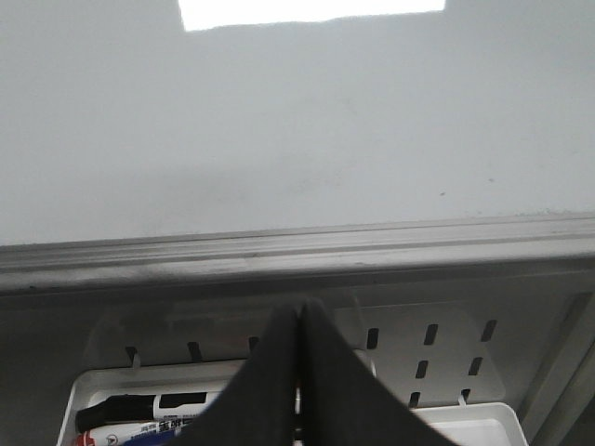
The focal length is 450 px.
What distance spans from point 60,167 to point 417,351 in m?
0.260

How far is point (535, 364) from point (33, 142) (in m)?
0.363

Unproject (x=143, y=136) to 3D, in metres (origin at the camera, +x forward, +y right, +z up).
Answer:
(0.202, -0.070, 0.034)

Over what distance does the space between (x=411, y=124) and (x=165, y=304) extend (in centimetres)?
13.7

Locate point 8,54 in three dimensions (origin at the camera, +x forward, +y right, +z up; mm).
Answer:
(202, -129, 70)

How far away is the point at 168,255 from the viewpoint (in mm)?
193

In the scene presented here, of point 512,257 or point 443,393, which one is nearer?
point 512,257

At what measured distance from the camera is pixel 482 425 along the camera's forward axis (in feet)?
1.211

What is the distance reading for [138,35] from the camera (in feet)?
0.669

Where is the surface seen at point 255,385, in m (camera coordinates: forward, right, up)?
(0.077, -0.008, -0.029)

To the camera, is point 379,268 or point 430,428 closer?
point 430,428

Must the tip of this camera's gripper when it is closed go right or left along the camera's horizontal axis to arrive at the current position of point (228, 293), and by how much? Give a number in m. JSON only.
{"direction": "left", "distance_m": 0.033}

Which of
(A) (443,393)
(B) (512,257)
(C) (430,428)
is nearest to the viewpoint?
(C) (430,428)

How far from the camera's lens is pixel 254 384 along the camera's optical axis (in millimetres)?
77

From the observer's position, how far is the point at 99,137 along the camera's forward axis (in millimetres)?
201

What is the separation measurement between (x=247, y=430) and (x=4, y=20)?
0.219 metres

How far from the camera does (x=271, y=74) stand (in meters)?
0.205

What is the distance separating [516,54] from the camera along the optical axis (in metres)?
0.208

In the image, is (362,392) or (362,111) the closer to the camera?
(362,392)

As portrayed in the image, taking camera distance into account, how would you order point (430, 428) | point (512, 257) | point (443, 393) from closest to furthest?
point (430, 428) → point (512, 257) → point (443, 393)

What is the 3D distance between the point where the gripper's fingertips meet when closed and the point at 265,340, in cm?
2.7

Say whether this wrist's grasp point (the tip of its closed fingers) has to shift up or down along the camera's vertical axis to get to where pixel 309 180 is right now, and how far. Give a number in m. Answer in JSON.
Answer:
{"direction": "up", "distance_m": 0.046}

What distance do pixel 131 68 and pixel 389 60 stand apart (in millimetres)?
115

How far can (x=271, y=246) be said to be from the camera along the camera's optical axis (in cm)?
19.5

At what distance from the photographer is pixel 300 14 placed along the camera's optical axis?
0.206 meters

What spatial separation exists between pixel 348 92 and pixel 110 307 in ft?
0.465

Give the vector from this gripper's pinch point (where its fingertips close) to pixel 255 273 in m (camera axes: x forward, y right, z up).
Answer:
(0.074, -0.020, 0.006)
